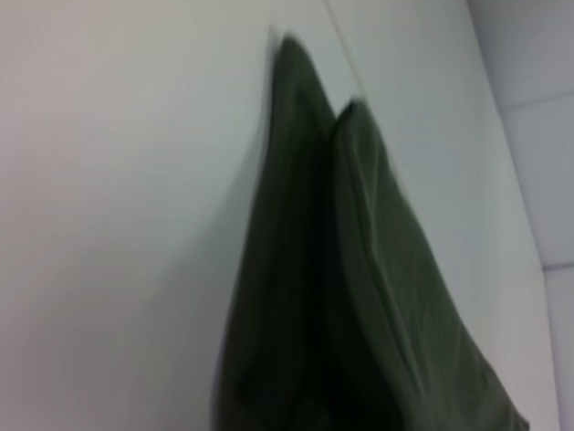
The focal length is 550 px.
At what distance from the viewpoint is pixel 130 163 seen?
0.153 metres

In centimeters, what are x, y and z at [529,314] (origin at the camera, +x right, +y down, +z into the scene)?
(35.7, 14.6, 83.1)

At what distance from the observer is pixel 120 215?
0.146 m

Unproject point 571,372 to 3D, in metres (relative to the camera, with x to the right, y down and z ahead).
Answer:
(0.495, 0.273, 0.984)

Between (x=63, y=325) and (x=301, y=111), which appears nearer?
(x=63, y=325)

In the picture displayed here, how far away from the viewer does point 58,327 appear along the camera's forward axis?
0.124 meters

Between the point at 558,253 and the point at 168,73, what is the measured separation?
3.595 ft

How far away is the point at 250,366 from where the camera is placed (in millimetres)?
183

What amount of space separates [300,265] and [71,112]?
0.112 m

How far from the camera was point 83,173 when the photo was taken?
0.137 metres

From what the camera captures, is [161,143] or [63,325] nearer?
[63,325]

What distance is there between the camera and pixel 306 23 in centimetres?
28.2

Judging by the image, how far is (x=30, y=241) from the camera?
12.1 cm

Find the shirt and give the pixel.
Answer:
(358,307)

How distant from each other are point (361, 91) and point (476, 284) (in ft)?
0.912

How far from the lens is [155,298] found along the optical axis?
0.152m

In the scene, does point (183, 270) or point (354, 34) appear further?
point (354, 34)

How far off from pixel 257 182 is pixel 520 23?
766mm
